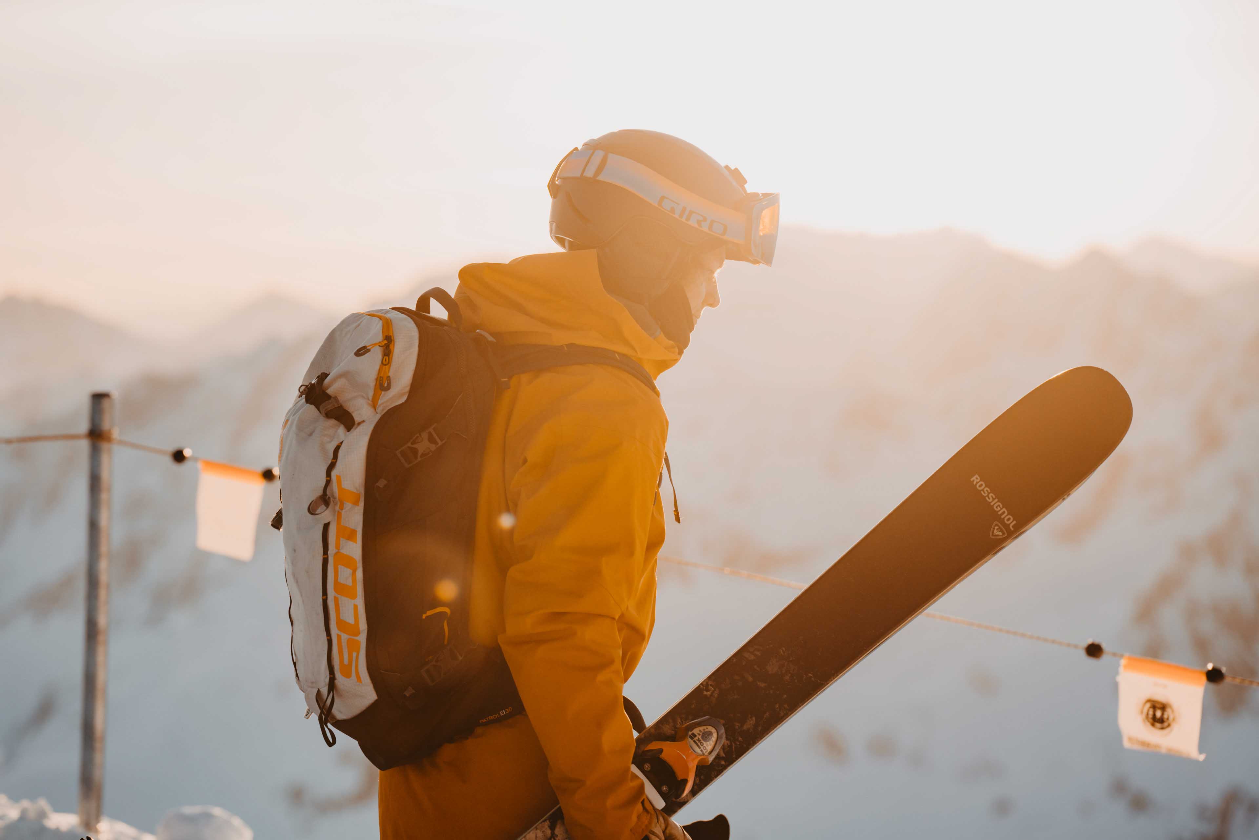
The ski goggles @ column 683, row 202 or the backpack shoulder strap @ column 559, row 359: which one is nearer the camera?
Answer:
the backpack shoulder strap
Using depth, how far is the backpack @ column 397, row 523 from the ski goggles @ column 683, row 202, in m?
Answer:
0.517 m
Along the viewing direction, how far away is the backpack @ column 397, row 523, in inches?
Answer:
37.0 in
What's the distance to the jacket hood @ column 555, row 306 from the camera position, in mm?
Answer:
1025 mm
